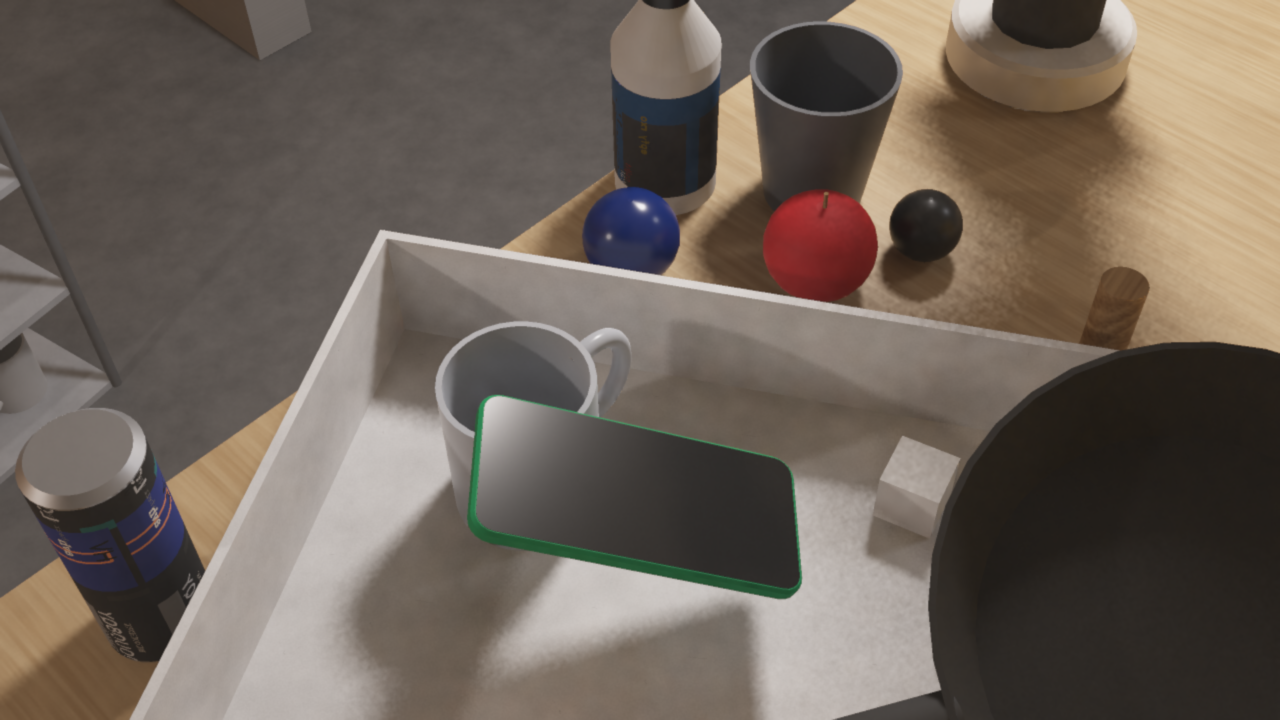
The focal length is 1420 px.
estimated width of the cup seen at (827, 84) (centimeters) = 8
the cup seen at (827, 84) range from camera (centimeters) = 86
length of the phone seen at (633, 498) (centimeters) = 15
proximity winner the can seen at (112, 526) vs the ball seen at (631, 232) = can
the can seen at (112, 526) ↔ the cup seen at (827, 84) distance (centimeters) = 49
